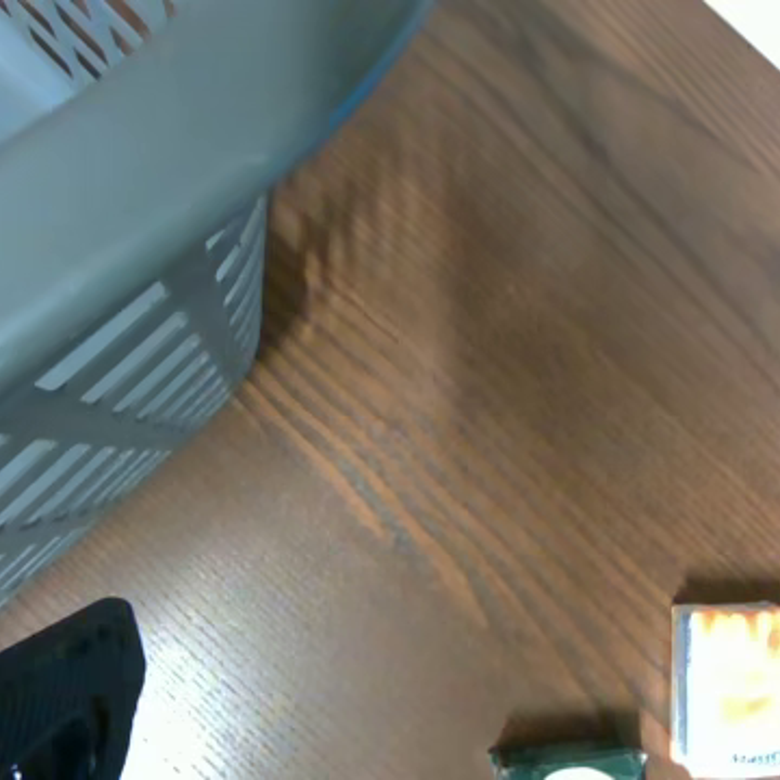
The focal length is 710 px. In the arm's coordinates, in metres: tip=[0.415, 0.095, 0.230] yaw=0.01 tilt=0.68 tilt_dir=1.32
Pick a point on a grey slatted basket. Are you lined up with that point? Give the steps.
Grey slatted basket: pixel (14, 258)
Where the gripper would land if lowered straight down: (362, 562)
Offset right in the image ~ -0.056 m
Offset up in the image ~ 0.045 m
Image right, in the arm's axes = (cos(yaw), sin(yaw)) = (cos(0.01), sin(0.01)) = (1.000, 0.010)
Image up, in the arm's axes = (-sin(yaw), cos(yaw)) = (-0.010, 1.000)
Move = offset right * image right + offset up * image up = -0.056 * (1.000, 0.010) + 0.045 * (-0.010, 1.000) = (-0.056, 0.044) m
Goal = tip + move = (0.415, 0.095) + (-0.056, 0.044) = (0.359, 0.139) m
Distance to move = sqrt((-0.056)**2 + 0.044**2) = 0.071 m
Lined up (within 0.02 m)? 0.071 >= 0.02, so no
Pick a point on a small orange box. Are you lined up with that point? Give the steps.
Small orange box: pixel (737, 692)
Where the gripper would land if lowered straight down: (362, 562)
Offset right in the image ~ 0.168 m
Offset up in the image ~ -0.056 m
Image right, in the arm's axes = (cos(yaw), sin(yaw)) = (cos(0.01), sin(0.01)) = (1.000, 0.010)
Image up, in the arm's axes = (-sin(yaw), cos(yaw)) = (-0.010, 1.000)
Move = offset right * image right + offset up * image up = 0.168 * (1.000, 0.010) + (-0.056) * (-0.010, 1.000) = (0.169, -0.054) m
Goal = tip + move = (0.415, 0.095) + (0.169, -0.054) = (0.584, 0.041) m
Distance to move = sqrt(0.169**2 + (-0.054)**2) = 0.177 m
Lined up (within 0.02 m)? 0.177 >= 0.02, so no
